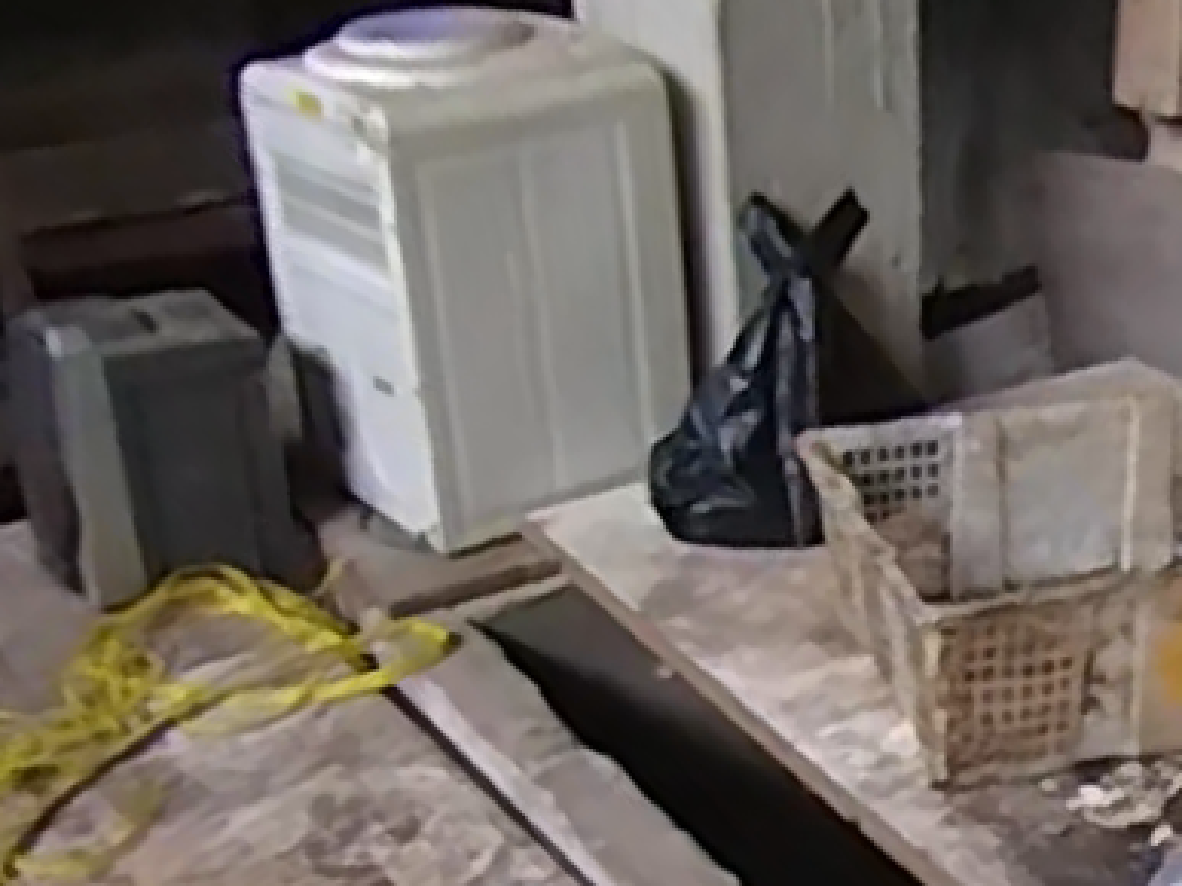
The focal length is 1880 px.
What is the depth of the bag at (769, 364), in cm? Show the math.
Edges: (769, 198), (718, 547)
Actual size: about 32.8 cm
Size in pixels = sqrt((769 - 718)^2 + (547 - 198)^2) = 353 px
Distance from the camera = focal length * actual size / size in pixels = 1880 * 32.8 / 353 = 174.7 cm
